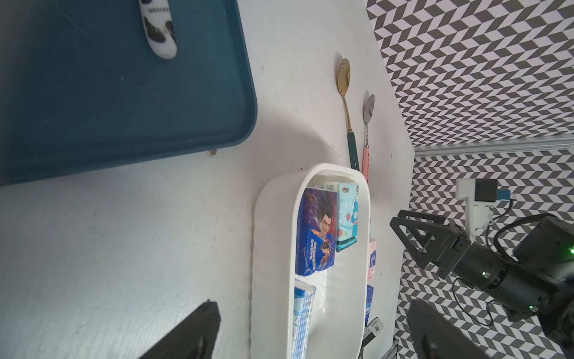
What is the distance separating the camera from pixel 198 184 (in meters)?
0.163

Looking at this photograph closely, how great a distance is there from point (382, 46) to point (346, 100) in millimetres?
240

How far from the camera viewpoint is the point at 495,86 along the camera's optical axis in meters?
0.519

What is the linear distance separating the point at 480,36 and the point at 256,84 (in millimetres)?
512

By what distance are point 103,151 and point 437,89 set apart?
706 millimetres

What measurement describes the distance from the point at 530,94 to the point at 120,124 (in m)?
0.830

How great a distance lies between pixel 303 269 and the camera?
0.633 ft

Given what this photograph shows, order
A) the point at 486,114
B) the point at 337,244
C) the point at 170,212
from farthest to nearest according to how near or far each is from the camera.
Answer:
the point at 486,114 → the point at 337,244 → the point at 170,212

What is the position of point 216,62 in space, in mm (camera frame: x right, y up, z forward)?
(-69, 98, 166)

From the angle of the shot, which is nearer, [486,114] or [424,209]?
[486,114]

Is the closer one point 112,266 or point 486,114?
point 112,266

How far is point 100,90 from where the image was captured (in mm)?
115

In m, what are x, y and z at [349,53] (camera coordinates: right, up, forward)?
(0.085, 0.224, 0.354)

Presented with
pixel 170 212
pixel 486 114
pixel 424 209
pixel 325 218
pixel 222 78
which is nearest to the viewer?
pixel 170 212

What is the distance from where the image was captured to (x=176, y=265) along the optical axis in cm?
15.4

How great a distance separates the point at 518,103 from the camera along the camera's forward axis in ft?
1.813

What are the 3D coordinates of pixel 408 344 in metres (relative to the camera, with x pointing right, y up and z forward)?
(0.396, -0.535, 0.742)

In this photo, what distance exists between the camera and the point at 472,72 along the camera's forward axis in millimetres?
495

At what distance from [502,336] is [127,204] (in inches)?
38.93

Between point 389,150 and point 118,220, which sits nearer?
point 118,220

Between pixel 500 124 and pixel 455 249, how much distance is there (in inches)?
24.10

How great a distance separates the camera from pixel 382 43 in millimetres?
468

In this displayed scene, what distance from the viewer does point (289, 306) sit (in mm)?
163
